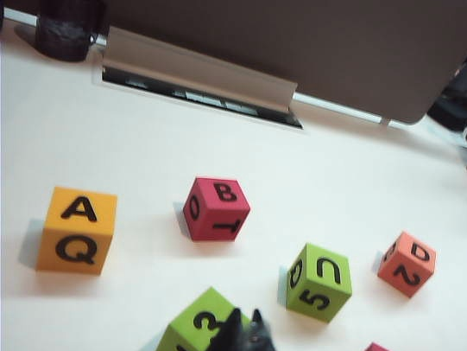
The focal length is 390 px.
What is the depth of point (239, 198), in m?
0.431
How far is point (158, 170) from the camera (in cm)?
49.2
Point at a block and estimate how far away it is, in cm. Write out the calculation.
Location: (79, 226)
Endpoints: (71, 270), (83, 190)
Span in pixels = sqrt((83 - 71)**2 + (270 - 190)**2) = 81 px
Physical span ~ 6.7 cm
Distance = focal length * physical span / span in pixels = 390 * 6.7 / 81 = 32.3 cm
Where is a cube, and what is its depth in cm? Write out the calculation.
Location: (216, 209)
Endpoints: (216, 179), (216, 239)
Span in pixels = 239 - 179 = 60 px
Physical span ~ 6.6 cm
Distance = focal length * physical span / span in pixels = 390 * 6.6 / 60 = 42.9 cm
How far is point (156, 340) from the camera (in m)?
0.319
